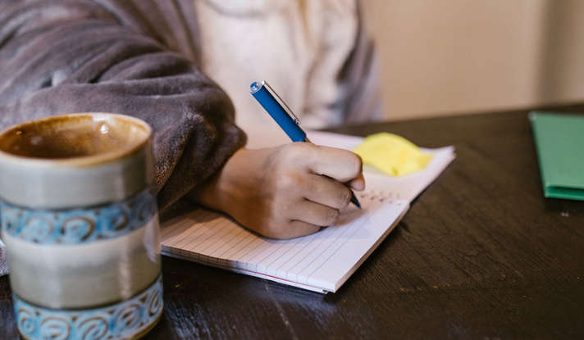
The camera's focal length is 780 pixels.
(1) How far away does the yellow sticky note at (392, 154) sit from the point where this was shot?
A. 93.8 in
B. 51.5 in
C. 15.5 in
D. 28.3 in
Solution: D
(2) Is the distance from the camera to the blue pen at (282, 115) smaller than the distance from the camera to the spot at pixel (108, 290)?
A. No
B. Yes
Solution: A
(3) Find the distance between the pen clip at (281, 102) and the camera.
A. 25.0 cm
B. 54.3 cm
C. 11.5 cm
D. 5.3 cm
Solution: B
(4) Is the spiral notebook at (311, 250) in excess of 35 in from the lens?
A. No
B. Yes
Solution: A
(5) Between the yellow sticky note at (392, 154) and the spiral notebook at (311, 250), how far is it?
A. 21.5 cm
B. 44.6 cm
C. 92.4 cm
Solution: A
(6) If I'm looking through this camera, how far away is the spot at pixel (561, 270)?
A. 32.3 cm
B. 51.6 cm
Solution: B
